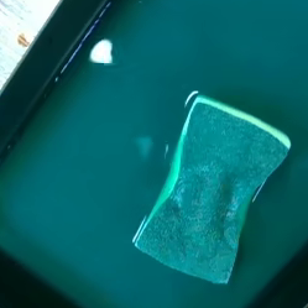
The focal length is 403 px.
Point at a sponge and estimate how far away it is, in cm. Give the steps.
Position in the image: (211, 191)
Edges: (173, 269), (246, 113)
Size in pixels = sqrt((246 - 173)**2 + (269 - 113)**2) = 172 px
Actual size ~ 9.4 cm
Depth = focal length * actual size / size in pixels = 403 * 9.4 / 172 = 22.0 cm
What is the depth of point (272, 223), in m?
0.24
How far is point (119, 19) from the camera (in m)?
0.21
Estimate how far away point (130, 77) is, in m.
0.22
